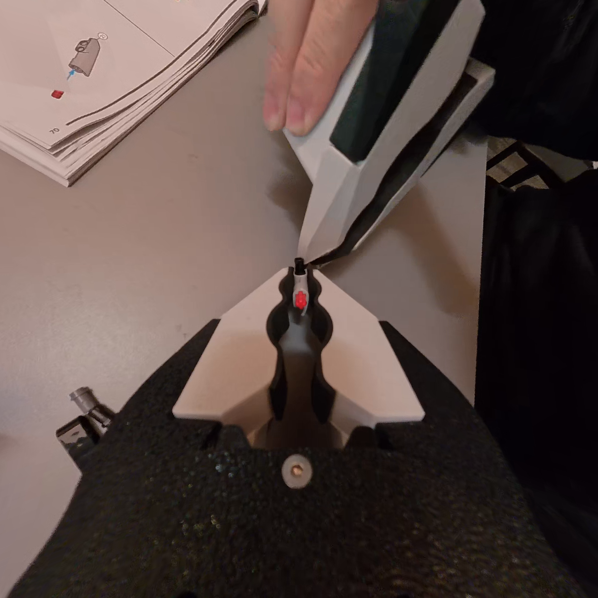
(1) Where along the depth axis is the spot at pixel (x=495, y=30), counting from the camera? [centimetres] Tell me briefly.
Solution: About 7.9 cm from the camera.
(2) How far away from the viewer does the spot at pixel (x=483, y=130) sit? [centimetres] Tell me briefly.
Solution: Close to 28.1 cm.
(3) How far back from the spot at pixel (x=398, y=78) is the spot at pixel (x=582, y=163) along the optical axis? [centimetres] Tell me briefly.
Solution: Just about 34.3 cm.
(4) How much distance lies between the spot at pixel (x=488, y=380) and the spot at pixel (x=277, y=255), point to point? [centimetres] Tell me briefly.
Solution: Roughly 27.5 cm in a straight line.
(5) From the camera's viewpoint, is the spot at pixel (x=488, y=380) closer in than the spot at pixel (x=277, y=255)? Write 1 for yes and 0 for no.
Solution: 0
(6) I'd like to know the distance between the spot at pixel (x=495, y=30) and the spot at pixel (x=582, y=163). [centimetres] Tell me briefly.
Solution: Straight line: 52.8 cm.
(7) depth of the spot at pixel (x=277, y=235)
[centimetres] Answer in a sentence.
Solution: I'd say 15.7 cm.
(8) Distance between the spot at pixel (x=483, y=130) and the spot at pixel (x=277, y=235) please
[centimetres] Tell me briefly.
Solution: Just about 29.3 cm.
